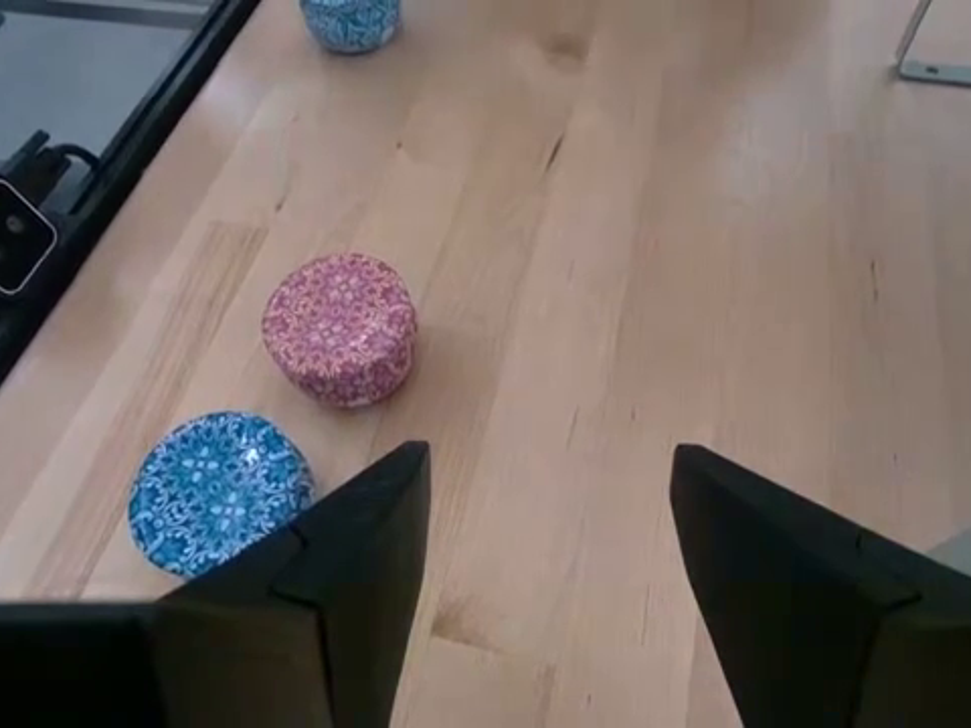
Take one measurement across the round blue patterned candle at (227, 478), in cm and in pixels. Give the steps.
True span ≈ 6.2 cm
Opposite edges: (133, 535), (289, 441)
Apparent span = √((289 - 133)² + (535 - 441)²) = 182 px
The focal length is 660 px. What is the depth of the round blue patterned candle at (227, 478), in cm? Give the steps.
Distance from the camera = focal length × true span / apparent span = 660 × 6.2 / 182 = 22.5 cm
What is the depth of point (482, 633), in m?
0.24
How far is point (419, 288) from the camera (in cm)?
32.0
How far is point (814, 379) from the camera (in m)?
0.28
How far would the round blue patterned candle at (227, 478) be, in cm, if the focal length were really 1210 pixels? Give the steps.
Distance from the camera = focal length × true span / apparent span = 1210 × 6.2 / 182 = 41.2 cm
